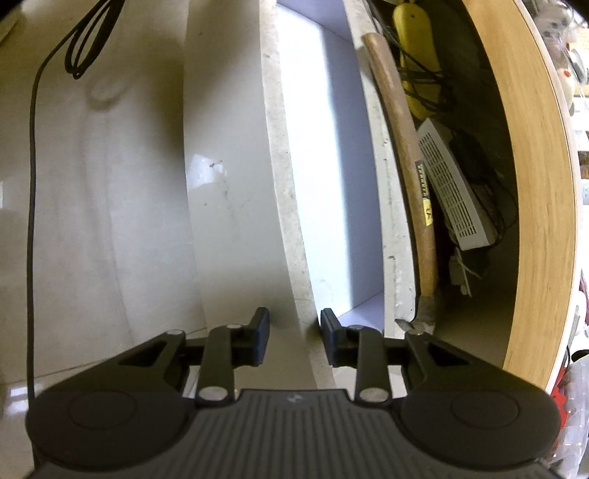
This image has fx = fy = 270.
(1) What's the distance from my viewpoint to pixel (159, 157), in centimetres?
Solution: Around 30.0 centimetres
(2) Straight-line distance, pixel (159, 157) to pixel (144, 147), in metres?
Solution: Around 0.024 metres
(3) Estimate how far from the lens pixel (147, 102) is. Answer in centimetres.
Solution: Around 27.8 centimetres
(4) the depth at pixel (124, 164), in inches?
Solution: Around 10.6 inches
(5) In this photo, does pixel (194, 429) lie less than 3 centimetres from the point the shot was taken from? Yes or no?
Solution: No
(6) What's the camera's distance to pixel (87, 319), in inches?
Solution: Around 9.4 inches
